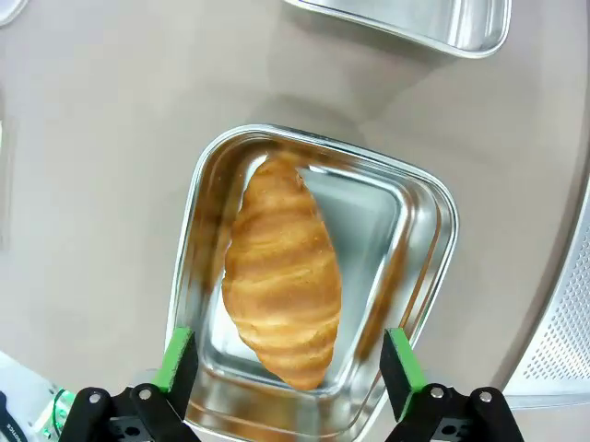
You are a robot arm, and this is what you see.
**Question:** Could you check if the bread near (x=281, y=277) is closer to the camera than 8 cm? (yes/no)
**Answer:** no

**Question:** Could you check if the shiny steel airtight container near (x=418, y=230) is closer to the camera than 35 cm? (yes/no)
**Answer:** yes

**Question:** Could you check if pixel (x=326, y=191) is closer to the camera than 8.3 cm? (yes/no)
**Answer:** no

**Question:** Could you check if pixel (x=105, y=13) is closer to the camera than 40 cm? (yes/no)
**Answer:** yes

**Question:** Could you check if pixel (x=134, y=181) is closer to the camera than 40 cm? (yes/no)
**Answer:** yes

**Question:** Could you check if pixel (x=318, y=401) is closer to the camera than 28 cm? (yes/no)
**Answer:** yes

